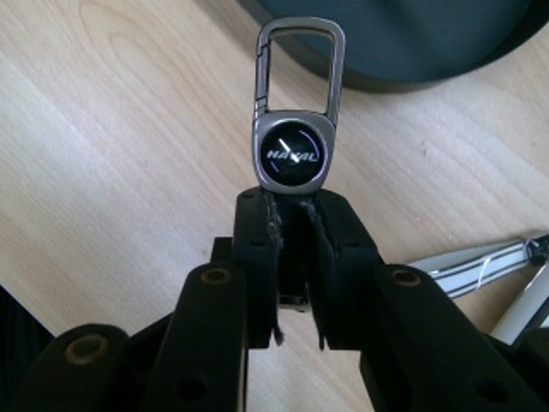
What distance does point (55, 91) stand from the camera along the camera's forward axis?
185 mm

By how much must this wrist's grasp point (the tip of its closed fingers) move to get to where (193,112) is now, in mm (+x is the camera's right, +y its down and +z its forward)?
(-46, -54, 76)

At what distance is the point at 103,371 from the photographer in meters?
0.05

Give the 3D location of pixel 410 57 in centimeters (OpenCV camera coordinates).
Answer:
(6.8, -7.4, 18.7)

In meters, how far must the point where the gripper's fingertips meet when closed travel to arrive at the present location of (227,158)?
0.09

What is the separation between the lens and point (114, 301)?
0.20 metres

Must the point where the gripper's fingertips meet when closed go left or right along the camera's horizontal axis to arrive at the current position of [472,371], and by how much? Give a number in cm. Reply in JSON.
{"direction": "right", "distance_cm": 2.3}

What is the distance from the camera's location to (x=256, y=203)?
9.5cm

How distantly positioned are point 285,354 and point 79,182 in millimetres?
144

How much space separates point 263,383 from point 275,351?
2.0 centimetres

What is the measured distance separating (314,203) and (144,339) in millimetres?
51

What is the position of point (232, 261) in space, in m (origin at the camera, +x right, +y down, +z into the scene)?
(-0.009, 0.012, 0.078)

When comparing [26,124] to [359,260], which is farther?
[26,124]

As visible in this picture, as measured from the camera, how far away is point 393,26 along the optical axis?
186mm

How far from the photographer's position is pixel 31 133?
187mm

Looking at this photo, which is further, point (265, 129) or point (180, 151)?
point (180, 151)

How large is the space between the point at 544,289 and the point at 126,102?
0.731 ft

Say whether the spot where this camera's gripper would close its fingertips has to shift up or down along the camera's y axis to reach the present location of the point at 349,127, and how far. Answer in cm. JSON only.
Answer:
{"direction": "up", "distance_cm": 4.6}

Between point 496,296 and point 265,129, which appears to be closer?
point 265,129

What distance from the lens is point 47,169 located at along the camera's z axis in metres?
0.19

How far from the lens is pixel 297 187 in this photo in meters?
0.09

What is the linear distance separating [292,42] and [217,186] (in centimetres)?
7.9

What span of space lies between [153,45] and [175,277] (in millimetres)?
120

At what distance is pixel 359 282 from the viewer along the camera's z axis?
0.257 feet

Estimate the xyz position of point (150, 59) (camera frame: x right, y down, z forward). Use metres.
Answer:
(-0.063, -0.074, 0.185)
